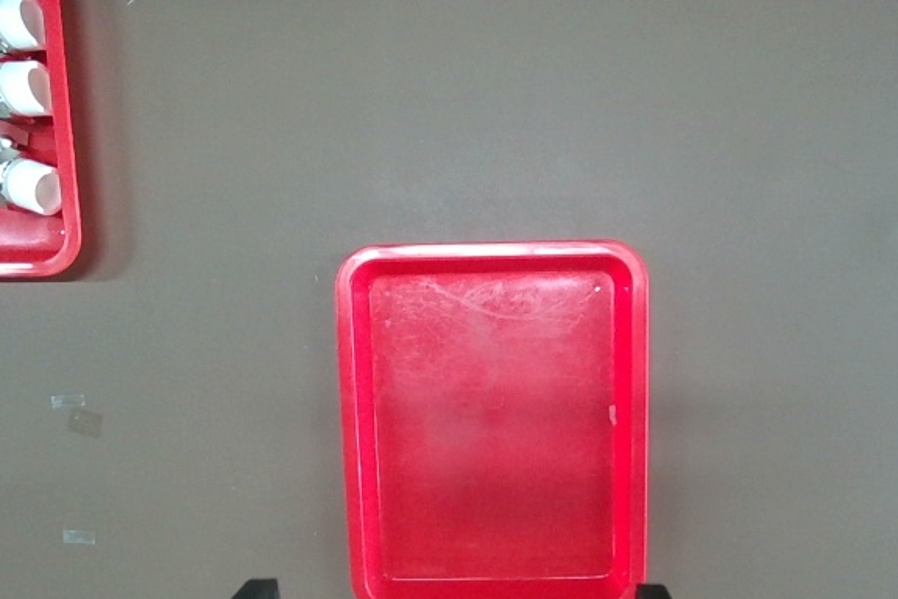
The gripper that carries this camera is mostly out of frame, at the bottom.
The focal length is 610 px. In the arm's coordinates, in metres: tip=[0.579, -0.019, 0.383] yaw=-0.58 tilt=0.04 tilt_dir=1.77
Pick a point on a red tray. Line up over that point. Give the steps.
Red tray: pixel (490, 431)
Where the gripper would land: (497, 403)
Error right in the picture ≈ -0.006 m
Error up in the picture ≈ -0.025 m
Picture right, in the arm's axes = (cos(yaw), sin(yaw)) = (cos(-0.58), sin(-0.58)) = (0.836, -0.548)
Picture up, in the arm's axes = (-sin(yaw), cos(yaw)) = (0.548, 0.836)
Move = error right × picture right + error up × picture up = -0.006 × (0.836, -0.548) + (-0.025) × (0.548, 0.836) = (-0.019, -0.018) m
Goal = tip + move = (0.579, -0.019) + (-0.019, -0.018) = (0.560, -0.037) m
Length of the move = √((-0.019)² + (-0.018)²) = 0.026 m
Lined up before moving (within 0.02 m)? 0.026 ≥ 0.02, so no
